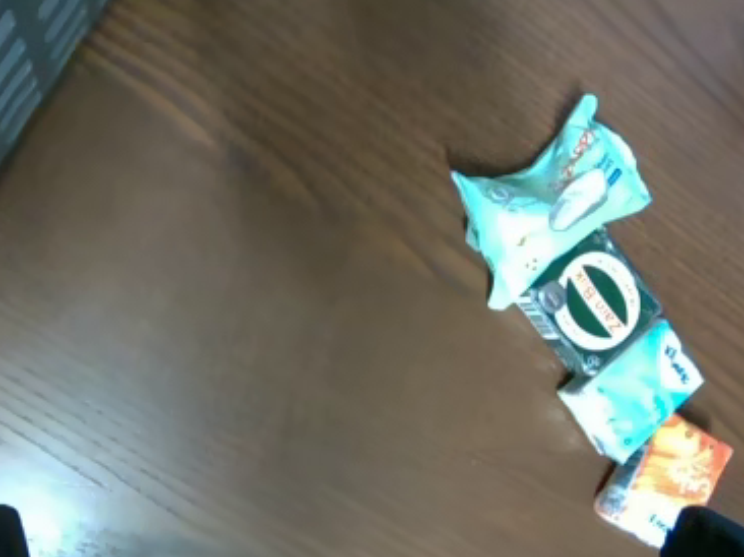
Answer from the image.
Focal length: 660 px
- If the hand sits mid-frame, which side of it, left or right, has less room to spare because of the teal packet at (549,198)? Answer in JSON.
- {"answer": "right"}
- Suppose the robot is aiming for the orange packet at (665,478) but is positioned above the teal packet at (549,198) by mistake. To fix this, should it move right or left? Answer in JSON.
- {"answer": "right"}
